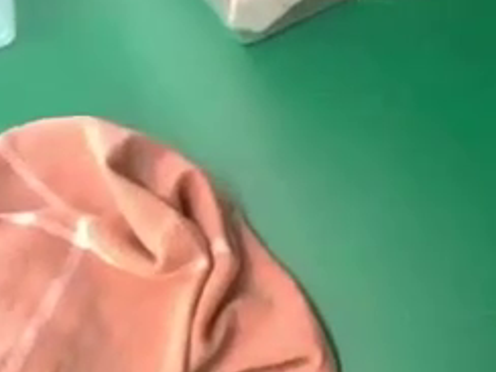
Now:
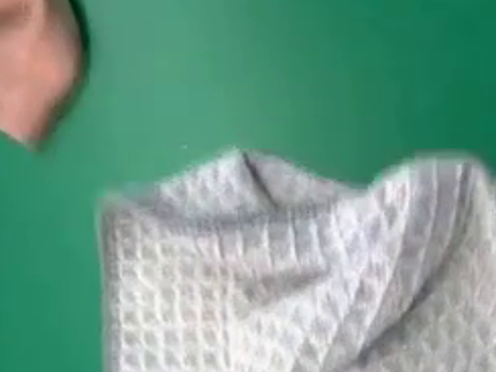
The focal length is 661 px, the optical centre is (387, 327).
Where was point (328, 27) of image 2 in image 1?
out of view
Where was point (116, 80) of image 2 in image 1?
out of view
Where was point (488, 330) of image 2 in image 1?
out of view
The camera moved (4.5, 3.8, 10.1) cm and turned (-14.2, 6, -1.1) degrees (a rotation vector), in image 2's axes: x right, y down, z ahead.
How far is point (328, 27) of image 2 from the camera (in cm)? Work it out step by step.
Same point in image 1: out of view, so can't triangulate
Estimated depth ≈ 21.1 cm
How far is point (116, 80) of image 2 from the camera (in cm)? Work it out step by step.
Same point in image 1: out of view, so can't triangulate
Estimated depth ≈ 21.5 cm
